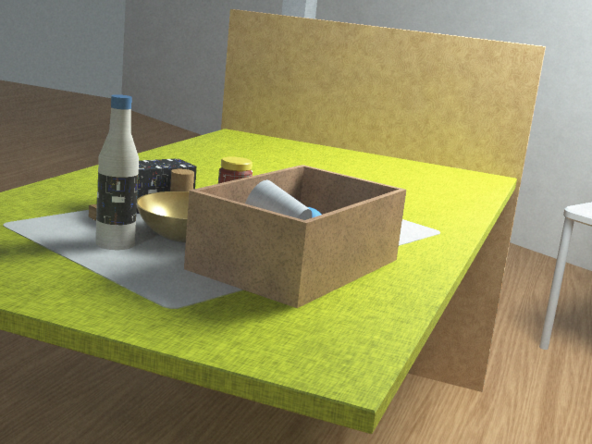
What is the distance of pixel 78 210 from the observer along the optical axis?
1443 millimetres

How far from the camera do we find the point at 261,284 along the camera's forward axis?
1.132m

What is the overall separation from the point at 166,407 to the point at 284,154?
698mm

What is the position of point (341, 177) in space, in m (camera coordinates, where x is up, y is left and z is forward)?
(0.075, -0.076, 1.370)

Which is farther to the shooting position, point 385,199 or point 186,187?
point 186,187

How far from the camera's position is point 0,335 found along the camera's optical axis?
7.567 feet

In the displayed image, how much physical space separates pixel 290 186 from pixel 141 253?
0.934ft

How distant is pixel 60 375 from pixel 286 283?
1215 mm

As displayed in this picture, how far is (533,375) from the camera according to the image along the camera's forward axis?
7.915ft

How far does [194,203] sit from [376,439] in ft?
3.373

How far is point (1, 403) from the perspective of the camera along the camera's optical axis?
77.03 inches

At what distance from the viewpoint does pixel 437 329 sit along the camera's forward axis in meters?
2.276

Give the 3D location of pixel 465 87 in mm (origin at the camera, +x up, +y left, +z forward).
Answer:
(344, -434, 2101)

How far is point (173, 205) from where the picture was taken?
1.415m

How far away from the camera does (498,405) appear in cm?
220.6

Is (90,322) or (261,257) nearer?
(90,322)

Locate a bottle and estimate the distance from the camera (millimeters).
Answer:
[117, 180], 1227 millimeters

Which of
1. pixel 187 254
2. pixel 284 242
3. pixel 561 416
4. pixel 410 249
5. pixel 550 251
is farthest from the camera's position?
pixel 550 251
